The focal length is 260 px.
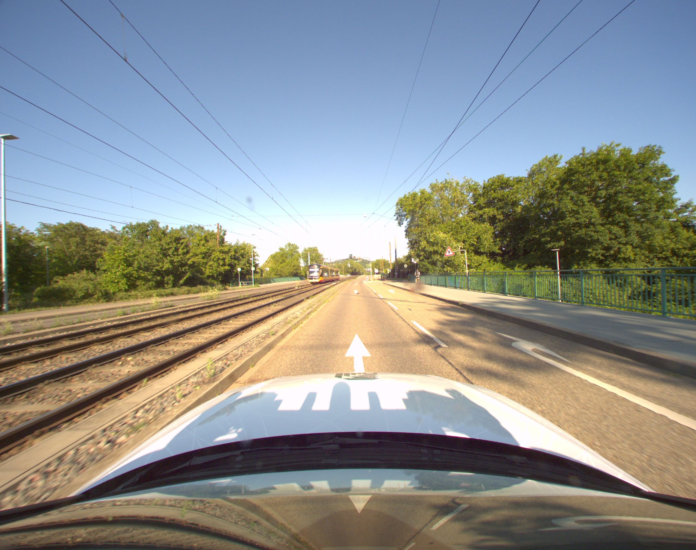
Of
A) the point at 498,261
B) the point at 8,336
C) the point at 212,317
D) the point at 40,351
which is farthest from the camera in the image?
the point at 498,261

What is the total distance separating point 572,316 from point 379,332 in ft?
19.1

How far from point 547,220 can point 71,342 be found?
4644 cm

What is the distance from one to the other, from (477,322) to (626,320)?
3.48 metres

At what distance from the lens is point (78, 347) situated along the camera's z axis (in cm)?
604

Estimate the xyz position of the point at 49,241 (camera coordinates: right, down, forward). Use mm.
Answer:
(-55105, -5670, 47222)

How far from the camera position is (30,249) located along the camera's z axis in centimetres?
3866

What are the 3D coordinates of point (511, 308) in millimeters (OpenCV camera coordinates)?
(5829, 1273, 9588)

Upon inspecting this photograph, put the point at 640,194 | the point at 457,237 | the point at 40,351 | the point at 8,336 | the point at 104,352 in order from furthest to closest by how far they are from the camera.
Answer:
the point at 457,237
the point at 640,194
the point at 8,336
the point at 40,351
the point at 104,352

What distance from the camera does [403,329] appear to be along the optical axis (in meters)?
7.27

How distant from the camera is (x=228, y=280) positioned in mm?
45287

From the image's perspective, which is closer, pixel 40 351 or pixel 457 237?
pixel 40 351

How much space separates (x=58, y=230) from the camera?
4450 cm

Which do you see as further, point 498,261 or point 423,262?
point 498,261

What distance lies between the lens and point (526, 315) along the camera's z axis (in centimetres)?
804

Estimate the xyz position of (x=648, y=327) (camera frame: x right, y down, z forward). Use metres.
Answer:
(6.73, 1.21, 5.94)

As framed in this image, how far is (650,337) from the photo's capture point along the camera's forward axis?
510 centimetres

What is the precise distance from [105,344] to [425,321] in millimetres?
8686

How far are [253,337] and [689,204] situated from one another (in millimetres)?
41364

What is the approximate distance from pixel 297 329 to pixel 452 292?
13302mm

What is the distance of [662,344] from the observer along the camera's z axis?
4653mm

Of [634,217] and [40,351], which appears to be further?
[634,217]

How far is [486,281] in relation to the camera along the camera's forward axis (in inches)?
658
